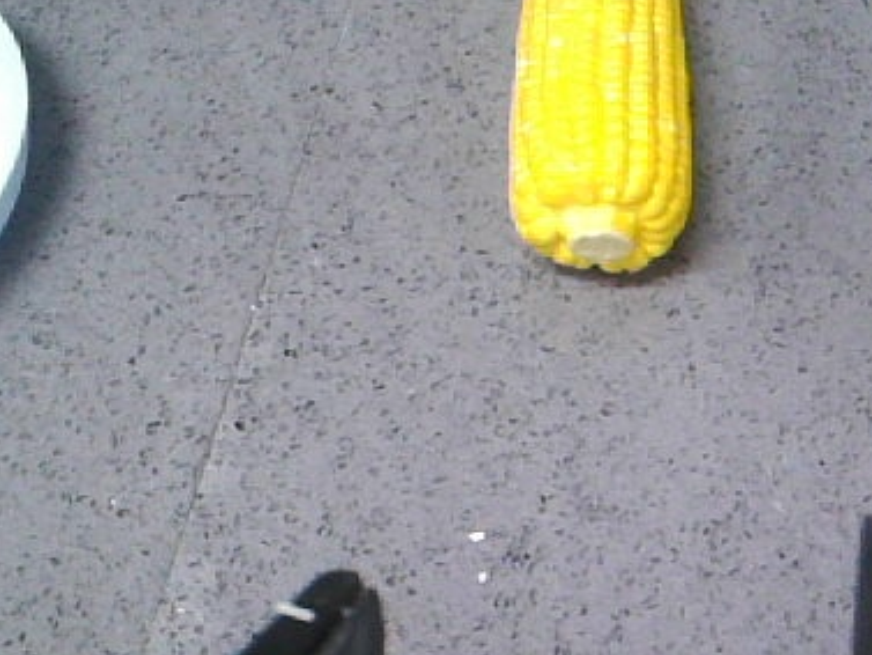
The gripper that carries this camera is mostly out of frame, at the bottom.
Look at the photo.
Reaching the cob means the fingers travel 0 inches left, 1 inch up and 8 inches forward.
